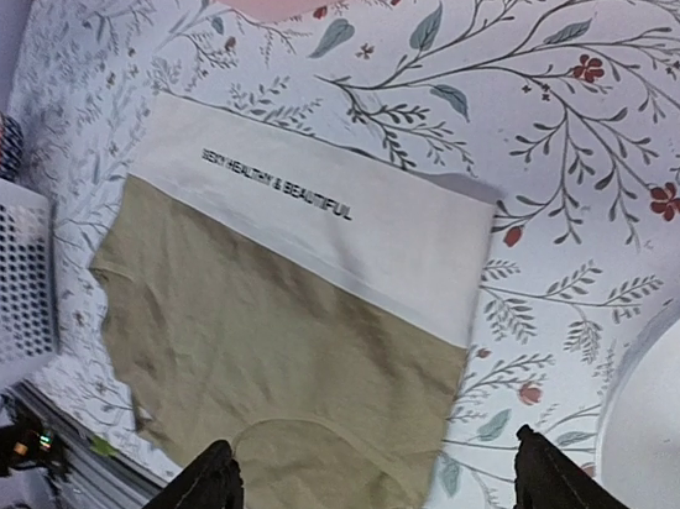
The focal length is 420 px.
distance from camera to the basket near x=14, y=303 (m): 0.33
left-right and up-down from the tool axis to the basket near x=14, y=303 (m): 0.37 left, 0.11 down
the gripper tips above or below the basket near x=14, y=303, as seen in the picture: below
